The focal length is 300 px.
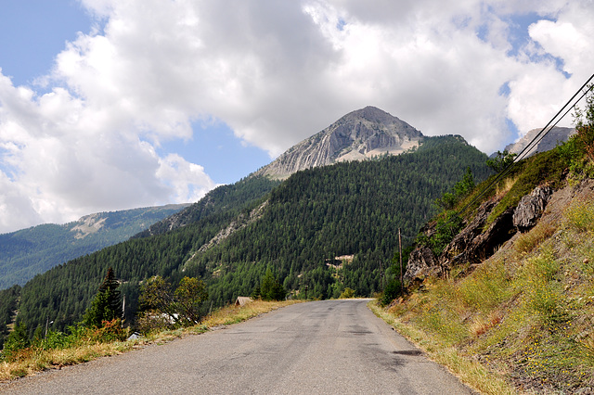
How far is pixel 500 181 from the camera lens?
81.9 ft

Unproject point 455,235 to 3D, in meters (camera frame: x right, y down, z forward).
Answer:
(14.41, 3.51, 27.19)

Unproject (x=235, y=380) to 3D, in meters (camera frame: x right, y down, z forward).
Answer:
(-1.20, 3.57, 5.82)

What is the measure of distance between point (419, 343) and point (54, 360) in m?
11.4

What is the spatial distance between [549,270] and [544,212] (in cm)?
884

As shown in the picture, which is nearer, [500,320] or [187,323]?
[500,320]

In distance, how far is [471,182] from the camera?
43062 mm

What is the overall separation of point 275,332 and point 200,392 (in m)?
9.09

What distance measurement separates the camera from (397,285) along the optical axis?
33.8 meters

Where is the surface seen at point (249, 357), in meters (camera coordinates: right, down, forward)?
(-1.28, 4.30, 8.02)

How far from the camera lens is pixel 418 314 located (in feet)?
62.1

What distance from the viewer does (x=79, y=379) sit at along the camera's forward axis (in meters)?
5.69

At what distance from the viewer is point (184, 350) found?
29.0 feet

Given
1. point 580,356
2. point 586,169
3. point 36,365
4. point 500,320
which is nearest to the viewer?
point 580,356

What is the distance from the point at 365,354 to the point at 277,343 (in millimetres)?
3111

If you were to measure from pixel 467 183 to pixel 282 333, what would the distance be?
39.5 m

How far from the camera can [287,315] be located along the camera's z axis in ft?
76.1

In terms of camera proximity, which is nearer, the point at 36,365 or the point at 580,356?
the point at 580,356

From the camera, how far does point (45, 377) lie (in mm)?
5770

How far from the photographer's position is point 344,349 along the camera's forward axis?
9.98 m

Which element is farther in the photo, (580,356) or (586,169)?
(586,169)

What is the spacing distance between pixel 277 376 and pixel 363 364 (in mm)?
2660

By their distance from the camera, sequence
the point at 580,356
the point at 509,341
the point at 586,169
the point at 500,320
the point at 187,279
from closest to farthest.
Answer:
the point at 580,356, the point at 509,341, the point at 500,320, the point at 586,169, the point at 187,279
